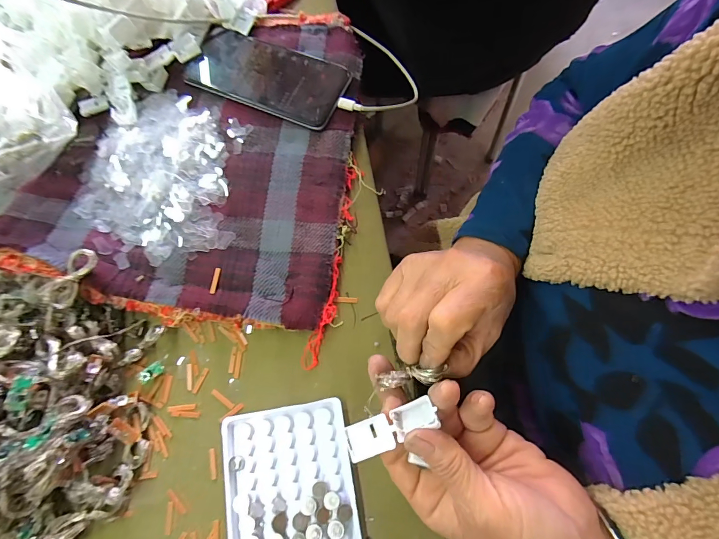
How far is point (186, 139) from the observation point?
34.4cm

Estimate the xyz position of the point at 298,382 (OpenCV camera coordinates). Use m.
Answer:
(-0.050, 0.091, 0.293)

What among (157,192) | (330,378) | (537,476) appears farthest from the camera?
(157,192)

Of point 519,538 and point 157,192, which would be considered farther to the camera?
point 157,192

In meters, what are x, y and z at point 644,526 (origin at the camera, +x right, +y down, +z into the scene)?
(0.140, 0.127, 0.178)

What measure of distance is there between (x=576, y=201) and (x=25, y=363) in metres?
0.413

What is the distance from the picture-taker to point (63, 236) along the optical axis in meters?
0.310

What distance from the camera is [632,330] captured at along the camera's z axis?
0.212 m

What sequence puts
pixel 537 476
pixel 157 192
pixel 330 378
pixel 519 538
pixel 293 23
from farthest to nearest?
pixel 293 23 → pixel 157 192 → pixel 330 378 → pixel 537 476 → pixel 519 538

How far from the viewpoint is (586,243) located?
226 mm

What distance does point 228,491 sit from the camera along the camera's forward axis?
0.266 metres

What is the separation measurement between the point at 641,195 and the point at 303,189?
0.808 feet

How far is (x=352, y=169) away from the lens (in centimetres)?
34.6

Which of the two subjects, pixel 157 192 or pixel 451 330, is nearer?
pixel 451 330

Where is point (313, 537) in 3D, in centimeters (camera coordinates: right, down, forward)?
(-3.2, 18.7, 25.2)

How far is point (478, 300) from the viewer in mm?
200

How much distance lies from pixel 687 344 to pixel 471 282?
0.363 ft

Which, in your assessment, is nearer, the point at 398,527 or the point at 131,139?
the point at 398,527

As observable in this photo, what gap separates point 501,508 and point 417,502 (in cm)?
5.1

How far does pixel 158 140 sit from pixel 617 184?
375 millimetres

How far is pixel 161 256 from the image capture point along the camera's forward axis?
316 mm

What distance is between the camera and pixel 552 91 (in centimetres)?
33.2

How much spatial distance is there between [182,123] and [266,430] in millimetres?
294
